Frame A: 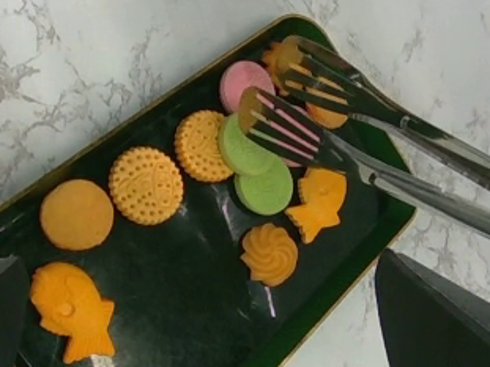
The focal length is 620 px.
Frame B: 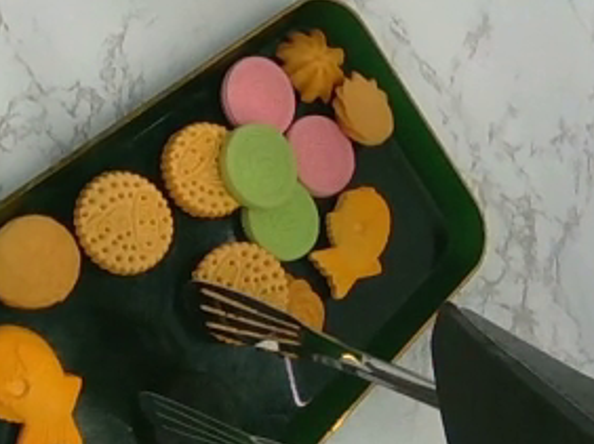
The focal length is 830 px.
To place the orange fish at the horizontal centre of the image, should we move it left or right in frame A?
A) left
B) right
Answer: B) right
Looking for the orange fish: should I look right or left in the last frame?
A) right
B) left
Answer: B) left
